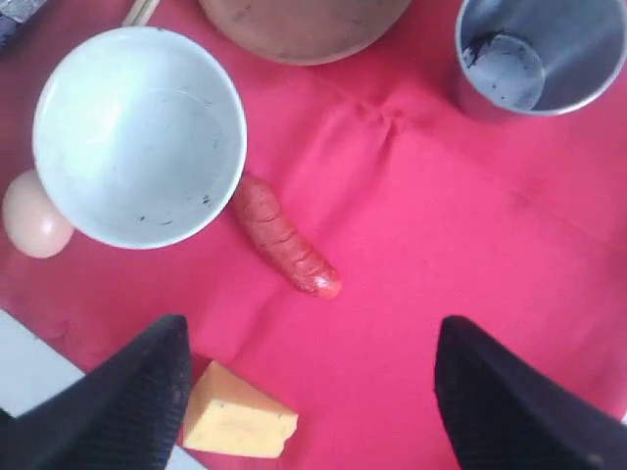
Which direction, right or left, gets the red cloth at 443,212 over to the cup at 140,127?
Left

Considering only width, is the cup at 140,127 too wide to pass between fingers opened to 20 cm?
No

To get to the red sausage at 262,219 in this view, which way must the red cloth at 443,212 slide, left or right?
Left

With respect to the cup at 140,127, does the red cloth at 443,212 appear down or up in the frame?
Down

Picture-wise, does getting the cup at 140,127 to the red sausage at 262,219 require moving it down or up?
Down

